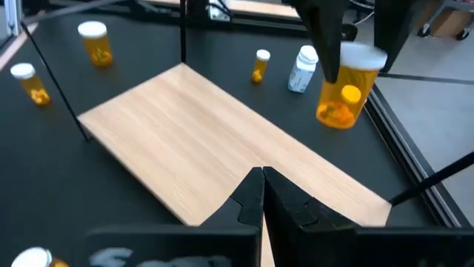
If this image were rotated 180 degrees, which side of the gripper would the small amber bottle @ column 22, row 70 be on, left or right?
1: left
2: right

2

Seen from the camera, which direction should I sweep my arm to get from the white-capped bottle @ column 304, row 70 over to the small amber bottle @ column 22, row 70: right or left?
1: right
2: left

2

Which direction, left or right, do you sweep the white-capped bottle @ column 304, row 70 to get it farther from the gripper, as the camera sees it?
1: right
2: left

1

